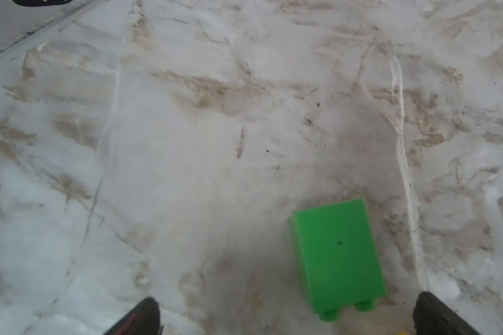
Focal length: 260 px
Input: how far ahead along the gripper direction is the green lego
Tell me briefly.
Output: About 0.6 inches along the axis.
Input: Please give the horizontal and the vertical move that line up the jaws with the green lego. Answer in a sentence.
Output: Move 0.9 inches right and 0.0 inches up to align with the green lego.
